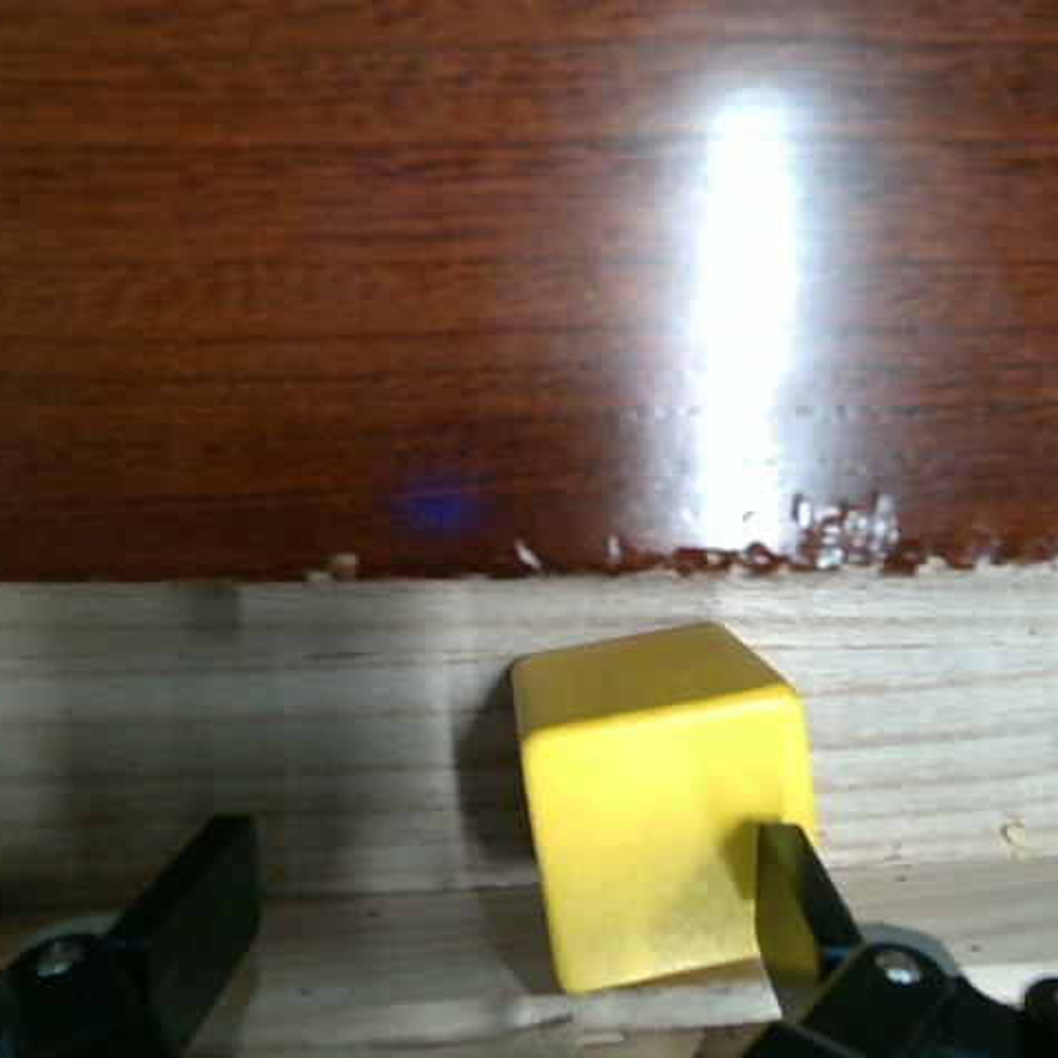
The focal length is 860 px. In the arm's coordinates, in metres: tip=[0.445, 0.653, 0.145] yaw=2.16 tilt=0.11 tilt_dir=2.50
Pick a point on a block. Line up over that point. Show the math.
Block: at (666, 805)
Where the gripper would land: (509, 783)
Gap right in the image ~ 0.026 m
Gap up in the image ~ 0.013 m, after correcting for the viewing angle (in raw pixels, the point is below the landing spot)
Image right, in the arm's axes = (cos(yaw), sin(yaw)) = (cos(2.16), sin(2.16)) = (-0.556, 0.831)
Image up, in the arm's axes = (-sin(yaw), cos(yaw)) = (-0.831, -0.556)
Move = gap right * image right + gap up * image up = 0.026 * (-0.556, 0.831) + 0.013 * (-0.831, -0.556) = (-0.025, 0.014) m
Goal = tip + move = (0.445, 0.653) + (-0.025, 0.014) = (0.420, 0.667) m
Distance to move = sqrt((-0.025)**2 + 0.014**2) = 0.029 m
Lined up already (within 0.02 m)? 0.029 >= 0.02, so no
